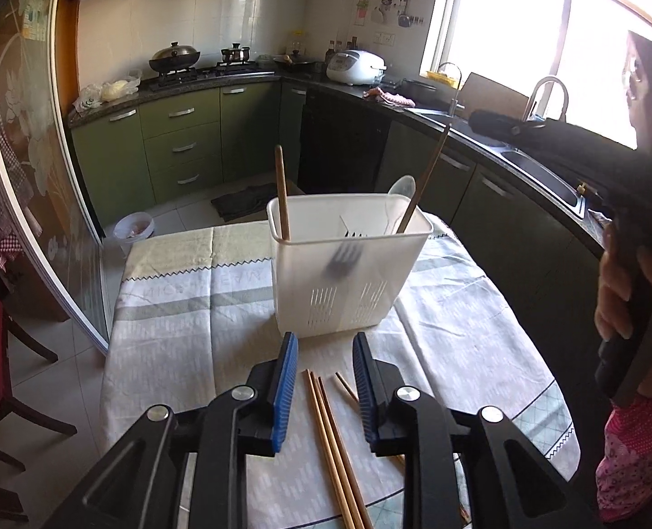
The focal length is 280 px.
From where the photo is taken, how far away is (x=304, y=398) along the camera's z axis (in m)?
0.269

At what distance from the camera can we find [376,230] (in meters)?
0.285

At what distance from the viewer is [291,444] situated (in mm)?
232

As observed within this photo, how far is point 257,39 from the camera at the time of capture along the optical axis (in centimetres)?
153.5

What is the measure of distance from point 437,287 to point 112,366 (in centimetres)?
46.8

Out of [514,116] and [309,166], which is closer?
[514,116]

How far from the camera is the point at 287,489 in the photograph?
0.197 m

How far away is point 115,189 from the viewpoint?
1.222m

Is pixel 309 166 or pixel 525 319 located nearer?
pixel 525 319

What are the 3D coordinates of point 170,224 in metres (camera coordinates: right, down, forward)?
(-0.943, -0.251, 1.494)

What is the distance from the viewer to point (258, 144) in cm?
166.7

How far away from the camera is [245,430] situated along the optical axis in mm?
69

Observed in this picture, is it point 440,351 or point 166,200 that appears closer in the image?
point 440,351

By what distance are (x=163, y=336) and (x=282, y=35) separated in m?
2.309

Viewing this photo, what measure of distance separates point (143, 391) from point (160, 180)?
1.536 m

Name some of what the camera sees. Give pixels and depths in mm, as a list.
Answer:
- white plastic utensil holder (345, 267): 239 mm
- white spoon (402, 189): 259 mm
- pale patterned cloth (181, 321): 312 mm

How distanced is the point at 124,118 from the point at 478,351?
166.4cm

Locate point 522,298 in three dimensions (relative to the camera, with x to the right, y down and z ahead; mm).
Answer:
(690, 113, 800)
